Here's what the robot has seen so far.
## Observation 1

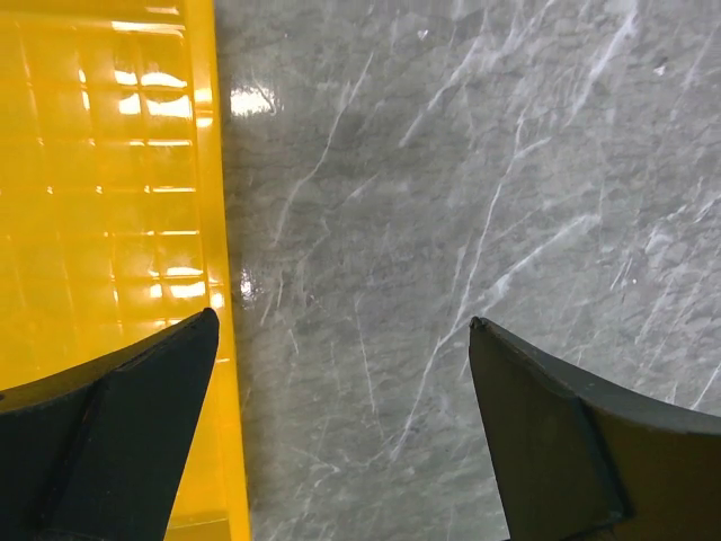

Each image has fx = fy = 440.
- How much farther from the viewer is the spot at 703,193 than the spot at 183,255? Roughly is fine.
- ~72 mm
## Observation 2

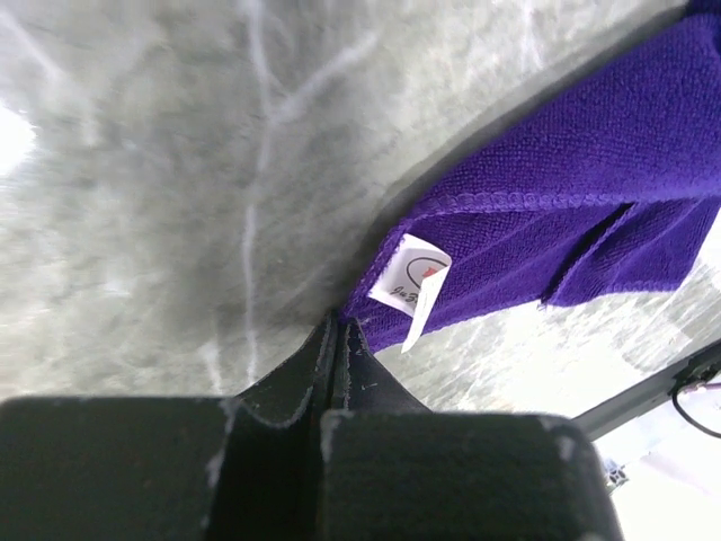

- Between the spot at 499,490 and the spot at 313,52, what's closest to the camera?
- the spot at 499,490
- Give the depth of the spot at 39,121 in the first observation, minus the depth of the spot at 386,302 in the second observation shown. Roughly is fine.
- 93 mm
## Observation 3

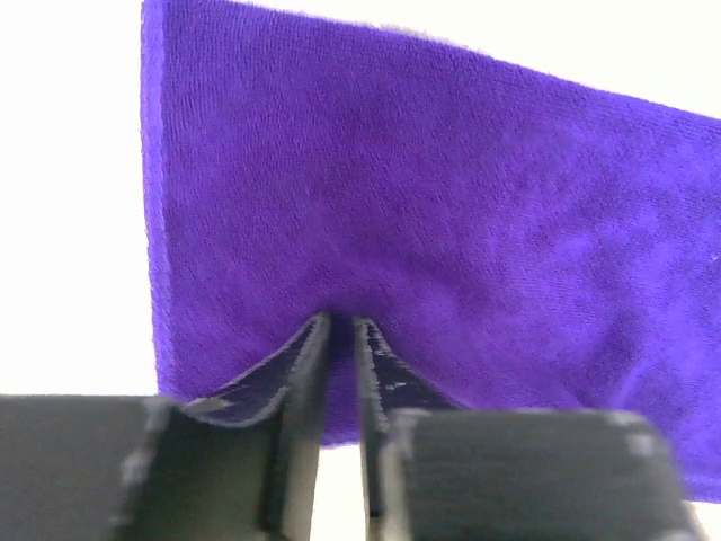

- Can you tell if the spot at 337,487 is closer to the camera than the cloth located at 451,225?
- no
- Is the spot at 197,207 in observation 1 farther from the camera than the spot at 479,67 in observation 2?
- yes
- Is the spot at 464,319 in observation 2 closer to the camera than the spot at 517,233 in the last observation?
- no
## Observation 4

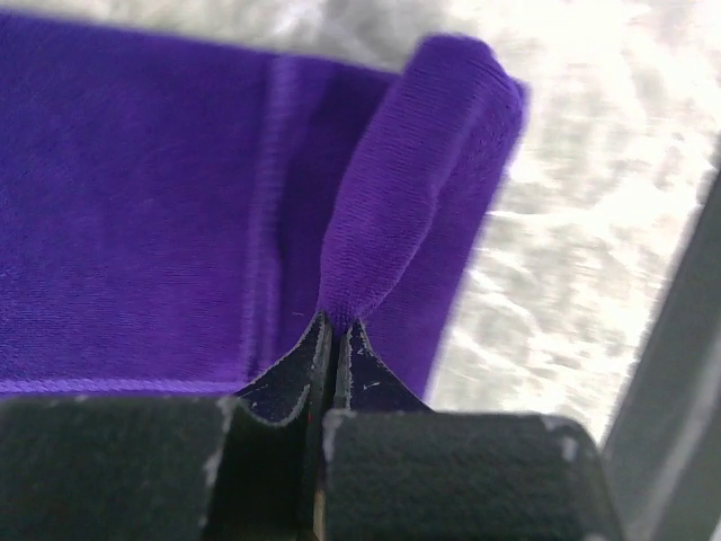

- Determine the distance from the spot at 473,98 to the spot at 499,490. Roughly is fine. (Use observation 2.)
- ~106 mm
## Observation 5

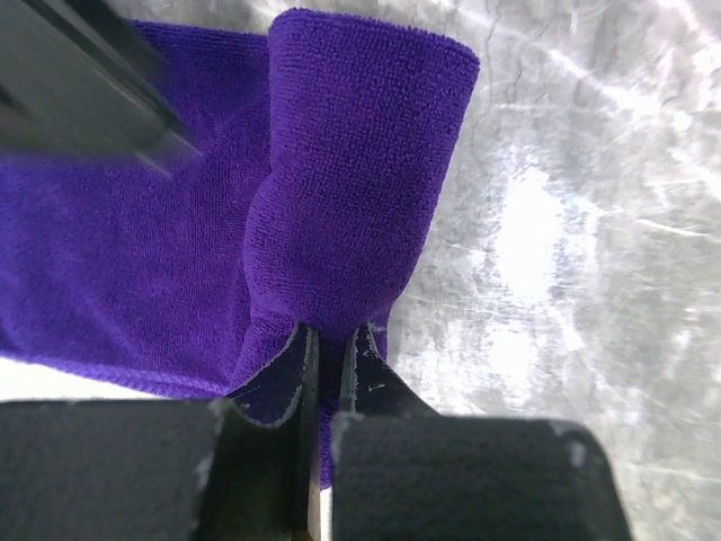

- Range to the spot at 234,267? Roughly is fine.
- ~175 mm
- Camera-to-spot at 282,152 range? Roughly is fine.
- ~121 mm
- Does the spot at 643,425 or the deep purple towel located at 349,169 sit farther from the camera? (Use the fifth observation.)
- the spot at 643,425
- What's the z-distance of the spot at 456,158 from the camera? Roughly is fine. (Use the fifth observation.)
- ~156 mm
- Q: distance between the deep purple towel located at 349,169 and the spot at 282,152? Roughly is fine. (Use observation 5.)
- ~20 mm
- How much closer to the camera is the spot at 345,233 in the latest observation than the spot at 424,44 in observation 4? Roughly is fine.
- 30 mm
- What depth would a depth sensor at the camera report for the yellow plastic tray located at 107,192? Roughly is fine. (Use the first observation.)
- ~254 mm
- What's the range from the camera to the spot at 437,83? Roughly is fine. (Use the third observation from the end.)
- ~132 mm
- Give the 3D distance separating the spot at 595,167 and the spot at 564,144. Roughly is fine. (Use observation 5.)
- ~13 mm
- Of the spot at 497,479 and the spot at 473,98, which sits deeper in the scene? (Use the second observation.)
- the spot at 473,98
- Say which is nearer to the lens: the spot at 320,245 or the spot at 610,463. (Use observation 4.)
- the spot at 320,245
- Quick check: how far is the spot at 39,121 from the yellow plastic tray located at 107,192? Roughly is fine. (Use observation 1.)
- ~48 mm
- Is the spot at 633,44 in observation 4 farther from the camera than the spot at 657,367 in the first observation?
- no
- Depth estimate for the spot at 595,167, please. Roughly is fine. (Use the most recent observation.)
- ~151 mm
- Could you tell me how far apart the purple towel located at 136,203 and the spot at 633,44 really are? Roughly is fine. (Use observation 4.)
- ~221 mm
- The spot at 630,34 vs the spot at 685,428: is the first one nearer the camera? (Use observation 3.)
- yes
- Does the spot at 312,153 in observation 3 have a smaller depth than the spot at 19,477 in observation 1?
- no
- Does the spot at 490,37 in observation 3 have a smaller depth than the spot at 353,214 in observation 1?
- yes
